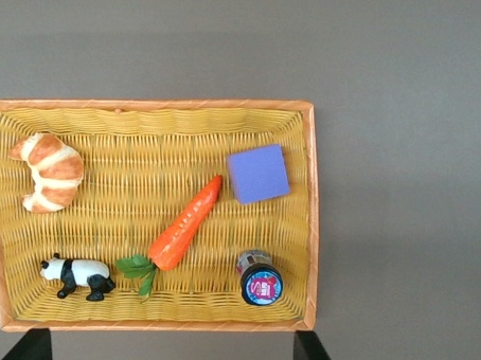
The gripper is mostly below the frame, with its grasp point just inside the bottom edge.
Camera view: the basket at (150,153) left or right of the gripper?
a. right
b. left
b. left
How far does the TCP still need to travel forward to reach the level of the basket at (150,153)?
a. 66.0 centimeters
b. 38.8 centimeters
b. 38.8 centimeters
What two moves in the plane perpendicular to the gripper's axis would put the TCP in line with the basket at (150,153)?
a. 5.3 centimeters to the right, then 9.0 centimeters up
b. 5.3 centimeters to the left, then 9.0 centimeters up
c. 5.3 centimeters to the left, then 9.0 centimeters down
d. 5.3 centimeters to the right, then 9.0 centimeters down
b. 5.3 centimeters to the left, then 9.0 centimeters up
